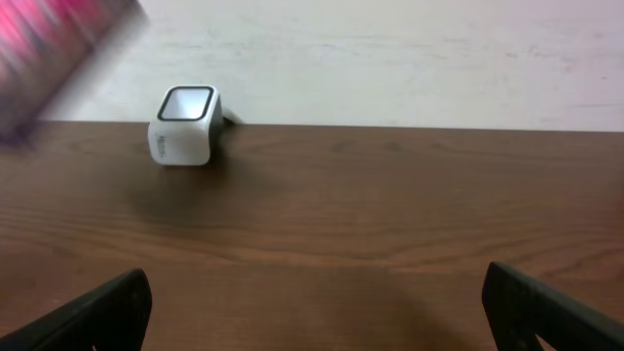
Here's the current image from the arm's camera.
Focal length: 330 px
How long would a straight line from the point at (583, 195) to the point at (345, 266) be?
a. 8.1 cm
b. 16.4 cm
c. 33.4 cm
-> c. 33.4 cm
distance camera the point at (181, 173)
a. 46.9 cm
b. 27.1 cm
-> a. 46.9 cm
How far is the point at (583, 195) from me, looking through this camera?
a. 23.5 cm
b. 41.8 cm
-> b. 41.8 cm
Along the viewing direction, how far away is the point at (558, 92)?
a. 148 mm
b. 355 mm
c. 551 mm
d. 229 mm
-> c. 551 mm
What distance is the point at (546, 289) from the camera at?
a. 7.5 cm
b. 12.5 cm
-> a. 7.5 cm
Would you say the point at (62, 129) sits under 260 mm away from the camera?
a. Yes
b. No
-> b. No
